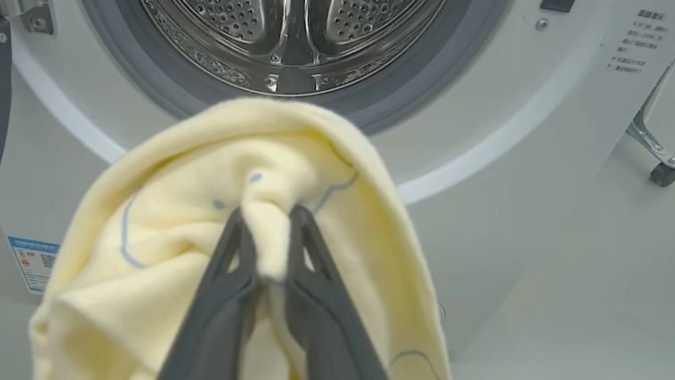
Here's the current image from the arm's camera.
The z-distance from the camera to the spot at pixel <338, 185> is 4.4 in.
The spot at pixel <451, 89> lies at roughly 14.5 in from the camera.
The z-distance from the camera to the garment located at <200, 218> is 4.2 in.
Between the spot at pixel <308, 184> and the spot at pixel <463, 103>, the one more in the foreground is the spot at pixel <308, 184>.
The distance separating the spot at pixel <308, 184> and the garment located at <200, 218> is roughly 1.1 in.
The image puts the spot at pixel <427, 0> at a depth of 13.0 in.
